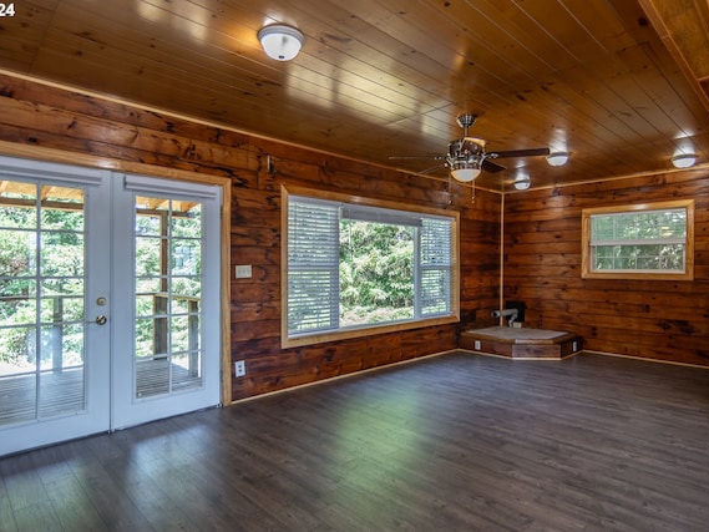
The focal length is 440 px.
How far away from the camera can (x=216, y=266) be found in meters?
3.89

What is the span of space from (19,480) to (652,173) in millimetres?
7145

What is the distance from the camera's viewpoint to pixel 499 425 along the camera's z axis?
3.49 meters

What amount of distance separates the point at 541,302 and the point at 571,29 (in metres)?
5.20

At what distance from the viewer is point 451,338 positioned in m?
6.42

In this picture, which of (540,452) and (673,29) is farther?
(540,452)

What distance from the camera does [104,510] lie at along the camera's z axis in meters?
2.30

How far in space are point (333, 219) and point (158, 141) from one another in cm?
196

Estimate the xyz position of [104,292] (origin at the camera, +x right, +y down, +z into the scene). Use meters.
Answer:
(-1.87, 0.20, 3.30)

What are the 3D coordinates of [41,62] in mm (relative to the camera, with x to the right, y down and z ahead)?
(-1958, -1272, 2767)

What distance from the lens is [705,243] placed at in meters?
5.39

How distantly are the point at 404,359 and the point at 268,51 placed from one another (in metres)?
4.20

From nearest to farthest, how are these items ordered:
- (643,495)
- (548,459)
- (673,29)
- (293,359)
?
1. (673,29)
2. (643,495)
3. (548,459)
4. (293,359)

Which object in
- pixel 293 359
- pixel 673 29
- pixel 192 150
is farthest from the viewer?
pixel 293 359

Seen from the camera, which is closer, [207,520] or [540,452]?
[207,520]

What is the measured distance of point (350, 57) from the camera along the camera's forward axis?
269 cm

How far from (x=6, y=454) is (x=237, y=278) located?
200 cm

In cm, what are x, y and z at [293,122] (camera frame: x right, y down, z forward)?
(-54, -126, 388)

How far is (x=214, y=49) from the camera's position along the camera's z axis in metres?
2.58

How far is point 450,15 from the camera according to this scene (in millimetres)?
2217

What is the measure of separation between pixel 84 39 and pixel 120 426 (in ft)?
8.78

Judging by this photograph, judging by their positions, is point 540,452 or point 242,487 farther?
point 540,452

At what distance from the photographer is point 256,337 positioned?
4.18 metres
